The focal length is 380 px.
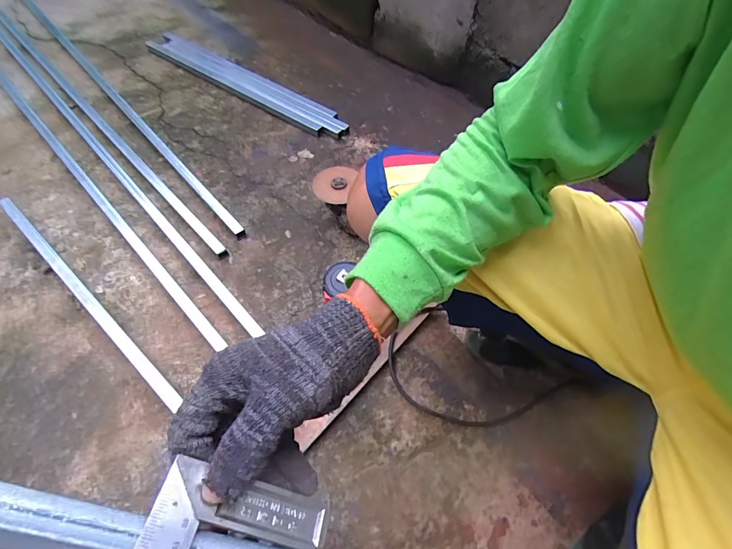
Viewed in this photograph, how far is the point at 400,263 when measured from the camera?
277 mm

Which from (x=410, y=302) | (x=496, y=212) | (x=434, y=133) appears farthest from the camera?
(x=434, y=133)

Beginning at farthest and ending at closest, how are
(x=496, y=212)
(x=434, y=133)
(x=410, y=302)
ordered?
(x=434, y=133), (x=496, y=212), (x=410, y=302)

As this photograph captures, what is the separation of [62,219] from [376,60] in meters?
0.830

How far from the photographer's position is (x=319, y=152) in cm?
87.1

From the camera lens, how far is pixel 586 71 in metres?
0.246

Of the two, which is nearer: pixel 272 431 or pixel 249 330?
pixel 272 431

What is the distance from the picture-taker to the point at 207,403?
0.228 meters

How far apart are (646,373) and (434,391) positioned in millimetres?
292

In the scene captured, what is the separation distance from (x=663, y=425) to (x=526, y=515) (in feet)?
0.838

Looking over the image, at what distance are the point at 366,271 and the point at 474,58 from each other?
834mm

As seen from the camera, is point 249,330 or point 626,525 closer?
point 626,525

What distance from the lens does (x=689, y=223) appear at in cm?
25.4

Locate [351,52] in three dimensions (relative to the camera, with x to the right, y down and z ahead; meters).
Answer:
(-0.040, -0.618, 1.061)

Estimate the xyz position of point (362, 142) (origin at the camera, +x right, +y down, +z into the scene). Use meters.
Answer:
(-0.009, -0.307, 0.889)

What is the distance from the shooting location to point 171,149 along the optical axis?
2.753 ft

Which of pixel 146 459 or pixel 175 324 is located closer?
pixel 146 459

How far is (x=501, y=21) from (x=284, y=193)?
57.1 cm

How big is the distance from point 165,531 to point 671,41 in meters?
0.386

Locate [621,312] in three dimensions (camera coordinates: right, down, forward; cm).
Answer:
(25.8, 3.8, 38.5)

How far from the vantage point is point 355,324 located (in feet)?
0.810

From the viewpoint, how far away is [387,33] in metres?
0.980

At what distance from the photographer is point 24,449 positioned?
1.724 feet
